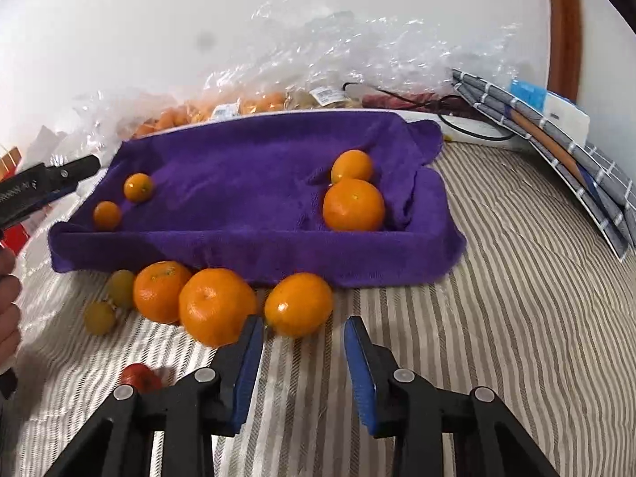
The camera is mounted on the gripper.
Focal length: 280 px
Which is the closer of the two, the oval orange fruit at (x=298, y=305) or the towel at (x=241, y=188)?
the oval orange fruit
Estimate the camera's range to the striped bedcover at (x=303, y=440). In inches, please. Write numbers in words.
four inches
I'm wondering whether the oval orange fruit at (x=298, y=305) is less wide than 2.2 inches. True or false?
true
